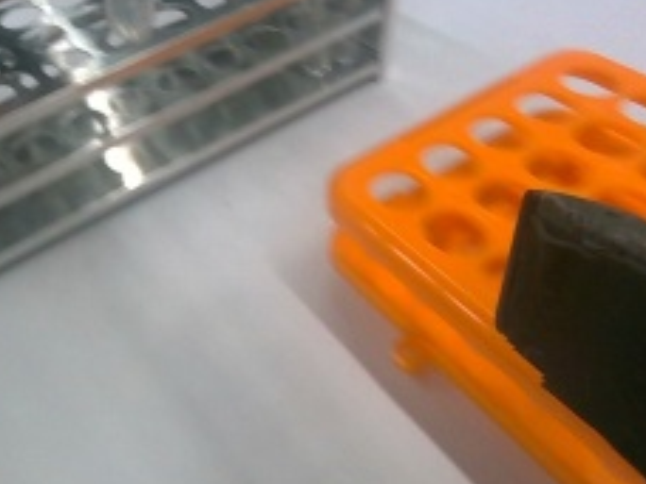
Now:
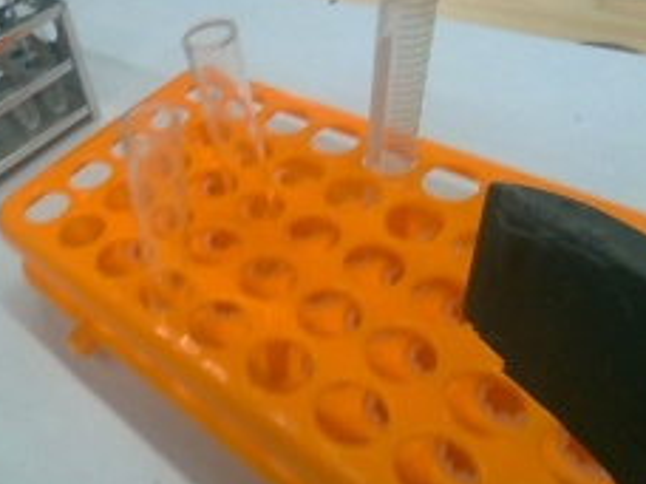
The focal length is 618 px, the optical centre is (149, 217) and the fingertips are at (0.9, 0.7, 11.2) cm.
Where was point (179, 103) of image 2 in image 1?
[555, 90]
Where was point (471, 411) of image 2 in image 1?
out of view
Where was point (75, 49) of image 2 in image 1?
out of view
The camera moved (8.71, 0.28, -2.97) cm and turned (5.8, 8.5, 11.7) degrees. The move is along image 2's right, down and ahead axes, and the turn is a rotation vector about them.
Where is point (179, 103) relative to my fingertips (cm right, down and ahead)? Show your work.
Same point in image 1: (555, 90)
Lens distortion: small
Corrected for the turn = (555, 90) rotated by (-5.8, -8.5, -11.7) degrees = (405, 98)
Shift in x = 405 - 179 = 226 px
Pixels from centre = 405 - 149 = 256 px
Depth = (focal length × move right - pixels from centre × move ahead) / shift = (618 × 8.71 - 256 × (-2.97)) / 226 = (5382.78 - (-760.32)) / 226 = 6143.1 / 226 = 27.2 cm
Right of the camera = (x - centre x) × depth / focal length = (179 - 149) × 27.2 / 618 = 1.3 cm
Down from the camera = (y - centre y) × depth / focal length = (103 - 217) × 27.2 / 618 = -5.0 cm
Offset = (right, down, depth) - fingertips = (1.3, -5.0, 27.2) - (0.9, 0.7, 11.2) = (0.4, -5.7, 16.0) cm
Between the fingers? no
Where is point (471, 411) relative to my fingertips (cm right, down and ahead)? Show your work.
Same point in image 1: out of view, so can't triangulate
Depth ≈ 14.9 cm
Right of the camera = (x - centre x) × depth / focal length = (471 - 149) × 14.9 / 618 = 7.8 cm
Down from the camera = (y - centre y) × depth / focal length = (411 - 217) × 14.9 / 618 = 4.7 cm
Offset = (right, down, depth) - fingertips = (7.8, 4.7, 14.9) - (0.9, 0.7, 11.2) = (6.9, 4.0, 3.7) cm
Between the fingers? no
